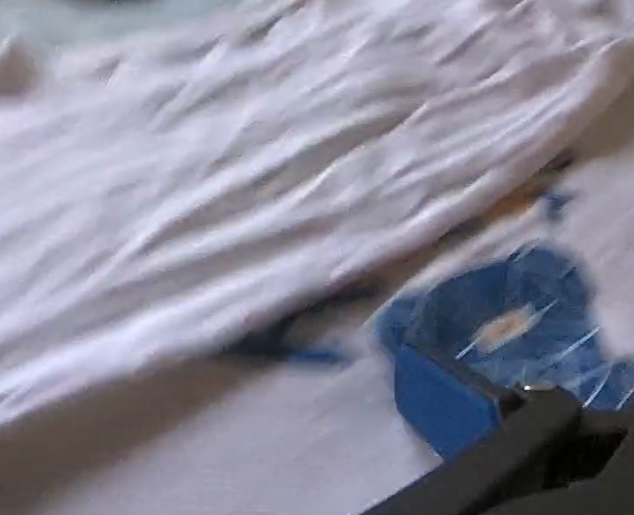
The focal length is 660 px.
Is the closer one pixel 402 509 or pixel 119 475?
pixel 402 509

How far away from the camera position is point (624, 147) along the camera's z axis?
23.8 centimetres

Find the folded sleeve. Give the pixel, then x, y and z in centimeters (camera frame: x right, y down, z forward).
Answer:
[277, 123], at (-1.4, -4.9, 24.0)

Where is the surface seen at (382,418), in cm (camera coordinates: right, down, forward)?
(1.7, 3.9, 15.8)

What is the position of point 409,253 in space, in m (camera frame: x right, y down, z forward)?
(0.028, -0.001, 0.195)

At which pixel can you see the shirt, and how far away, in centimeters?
(189,194), 20.9 centimeters

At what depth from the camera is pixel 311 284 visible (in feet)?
0.606

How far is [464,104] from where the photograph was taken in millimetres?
253

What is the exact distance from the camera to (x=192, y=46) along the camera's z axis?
0.285 metres

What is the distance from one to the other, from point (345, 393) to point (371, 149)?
0.099m

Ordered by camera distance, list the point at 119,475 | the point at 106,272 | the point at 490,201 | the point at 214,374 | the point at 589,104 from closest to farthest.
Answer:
the point at 119,475 < the point at 214,374 < the point at 106,272 < the point at 490,201 < the point at 589,104

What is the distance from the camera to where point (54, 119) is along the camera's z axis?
239 millimetres

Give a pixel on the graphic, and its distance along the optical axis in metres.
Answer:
(498, 318), 0.181 metres

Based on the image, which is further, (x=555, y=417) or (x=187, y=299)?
(x=187, y=299)

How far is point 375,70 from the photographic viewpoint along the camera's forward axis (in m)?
0.270

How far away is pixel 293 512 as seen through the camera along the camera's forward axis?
0.139 metres

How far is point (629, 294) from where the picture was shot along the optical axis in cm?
18.9

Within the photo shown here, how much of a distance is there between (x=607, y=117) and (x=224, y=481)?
8.13 inches

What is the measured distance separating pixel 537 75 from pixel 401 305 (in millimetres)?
146

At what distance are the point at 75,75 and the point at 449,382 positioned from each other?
0.212 meters
